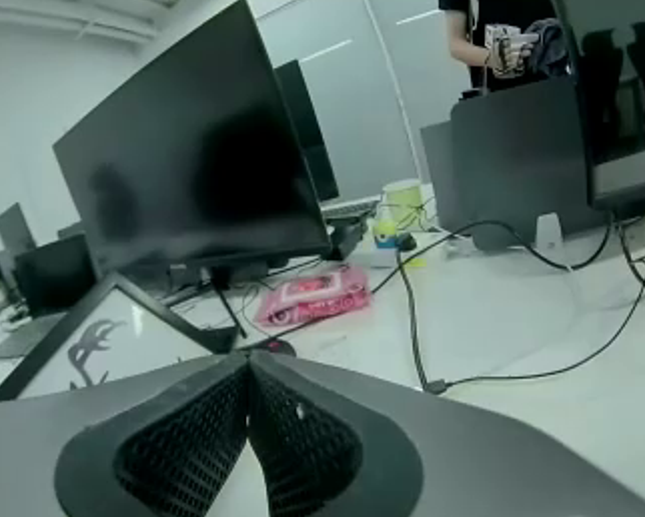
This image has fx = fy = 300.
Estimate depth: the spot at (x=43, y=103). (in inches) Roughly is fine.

64 inches

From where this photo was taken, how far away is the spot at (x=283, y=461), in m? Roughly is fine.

0.09 meters

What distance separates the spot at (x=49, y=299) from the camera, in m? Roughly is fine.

0.67 meters

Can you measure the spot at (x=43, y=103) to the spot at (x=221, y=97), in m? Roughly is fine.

2.77 meters

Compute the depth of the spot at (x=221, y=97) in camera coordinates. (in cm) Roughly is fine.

35 centimeters

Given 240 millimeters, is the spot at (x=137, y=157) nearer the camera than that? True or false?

false

